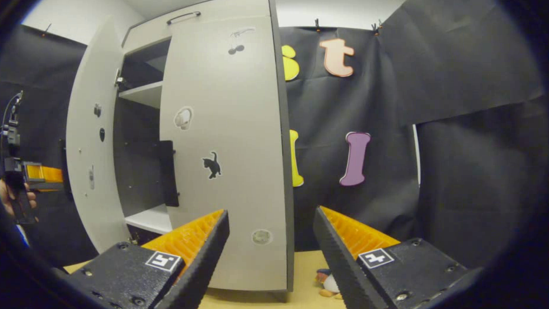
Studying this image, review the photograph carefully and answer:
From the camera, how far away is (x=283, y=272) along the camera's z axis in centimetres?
37.8

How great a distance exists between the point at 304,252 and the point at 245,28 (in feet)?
3.711

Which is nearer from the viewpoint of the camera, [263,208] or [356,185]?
[263,208]

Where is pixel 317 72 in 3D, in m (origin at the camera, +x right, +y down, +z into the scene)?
(0.232, -0.483, 0.890)

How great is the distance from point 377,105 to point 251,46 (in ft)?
2.590

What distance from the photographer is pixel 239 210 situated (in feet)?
1.213

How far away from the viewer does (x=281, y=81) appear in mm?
358

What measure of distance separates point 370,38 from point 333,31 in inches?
9.35

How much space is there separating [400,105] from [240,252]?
982 millimetres

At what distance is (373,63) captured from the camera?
0.828 metres

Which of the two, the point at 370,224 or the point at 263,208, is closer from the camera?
the point at 263,208

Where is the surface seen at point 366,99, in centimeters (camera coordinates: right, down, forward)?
(48.2, -31.2, 85.7)

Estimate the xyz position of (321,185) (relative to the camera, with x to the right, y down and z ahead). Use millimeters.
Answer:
(244, 186, 952)

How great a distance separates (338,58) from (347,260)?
1.067 m

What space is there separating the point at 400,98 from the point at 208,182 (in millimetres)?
956

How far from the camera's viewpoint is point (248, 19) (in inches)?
13.82

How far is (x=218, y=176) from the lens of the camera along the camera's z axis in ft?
1.202

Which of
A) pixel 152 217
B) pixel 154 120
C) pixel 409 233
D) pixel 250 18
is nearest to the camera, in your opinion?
pixel 250 18

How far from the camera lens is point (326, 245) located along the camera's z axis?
0.374ft

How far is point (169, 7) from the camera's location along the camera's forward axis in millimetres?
1134

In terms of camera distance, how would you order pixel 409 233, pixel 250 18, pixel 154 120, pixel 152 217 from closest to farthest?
pixel 250 18
pixel 152 217
pixel 154 120
pixel 409 233

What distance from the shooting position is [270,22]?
1.147 feet

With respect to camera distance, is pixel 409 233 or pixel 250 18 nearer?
pixel 250 18
